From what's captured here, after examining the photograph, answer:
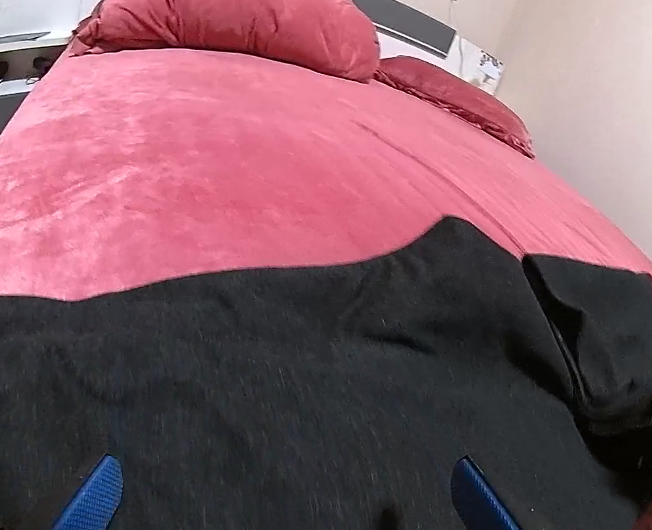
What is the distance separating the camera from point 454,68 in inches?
81.12

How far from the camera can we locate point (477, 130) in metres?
1.248

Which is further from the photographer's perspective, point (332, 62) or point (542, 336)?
point (332, 62)

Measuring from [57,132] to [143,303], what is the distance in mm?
306

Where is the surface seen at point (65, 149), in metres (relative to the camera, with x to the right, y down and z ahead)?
(-0.240, -0.121, 0.308)

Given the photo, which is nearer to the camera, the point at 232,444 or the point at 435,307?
the point at 232,444

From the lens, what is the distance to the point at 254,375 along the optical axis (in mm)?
162

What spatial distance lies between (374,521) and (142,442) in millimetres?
93

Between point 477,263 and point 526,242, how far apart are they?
0.268 metres

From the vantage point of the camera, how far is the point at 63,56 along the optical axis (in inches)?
27.37

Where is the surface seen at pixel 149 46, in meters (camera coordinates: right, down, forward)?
(-0.405, -0.558, 0.801)

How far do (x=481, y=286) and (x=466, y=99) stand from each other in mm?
1351

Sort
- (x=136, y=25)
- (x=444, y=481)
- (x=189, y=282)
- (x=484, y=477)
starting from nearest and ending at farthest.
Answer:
(x=484, y=477) < (x=444, y=481) < (x=189, y=282) < (x=136, y=25)

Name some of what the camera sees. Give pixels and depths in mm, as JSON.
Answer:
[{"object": "bed", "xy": [173, 171], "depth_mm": 313}, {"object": "black garment", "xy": [224, 403], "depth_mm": 142}, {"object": "red pillow", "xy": [237, 10], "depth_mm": 845}]

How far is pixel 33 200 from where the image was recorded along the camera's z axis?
0.783 ft

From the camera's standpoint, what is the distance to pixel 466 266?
0.808 ft

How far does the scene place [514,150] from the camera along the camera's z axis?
4.029ft

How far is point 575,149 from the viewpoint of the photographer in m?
1.845
